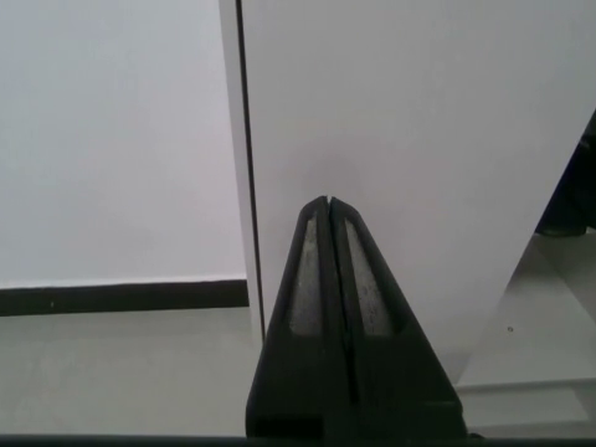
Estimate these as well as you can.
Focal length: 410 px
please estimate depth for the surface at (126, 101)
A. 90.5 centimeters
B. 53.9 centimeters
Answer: B
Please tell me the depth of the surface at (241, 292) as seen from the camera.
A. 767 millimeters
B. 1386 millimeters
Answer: A
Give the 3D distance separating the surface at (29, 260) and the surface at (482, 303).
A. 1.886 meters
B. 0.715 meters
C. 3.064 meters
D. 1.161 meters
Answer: B
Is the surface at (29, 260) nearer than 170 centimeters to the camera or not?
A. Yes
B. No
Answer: A
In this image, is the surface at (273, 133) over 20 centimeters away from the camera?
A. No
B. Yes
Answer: B
